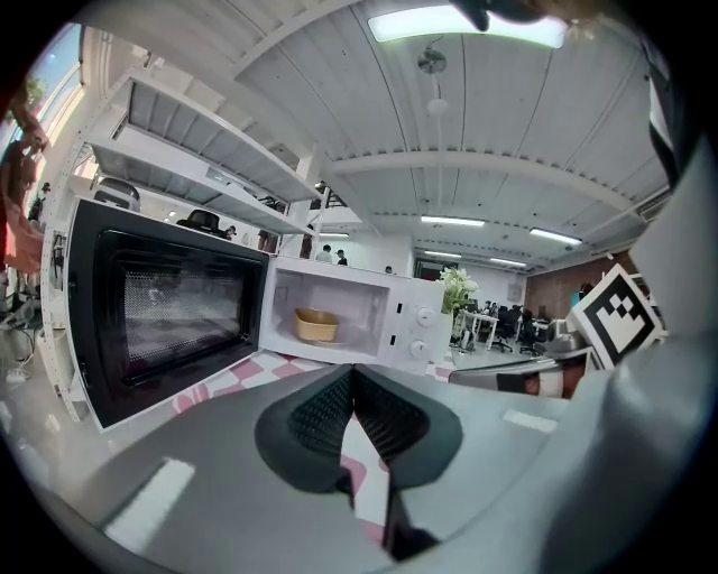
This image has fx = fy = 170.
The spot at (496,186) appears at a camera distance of 2.02 m.
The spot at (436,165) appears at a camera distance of 1.84 m.
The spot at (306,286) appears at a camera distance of 0.64 m.
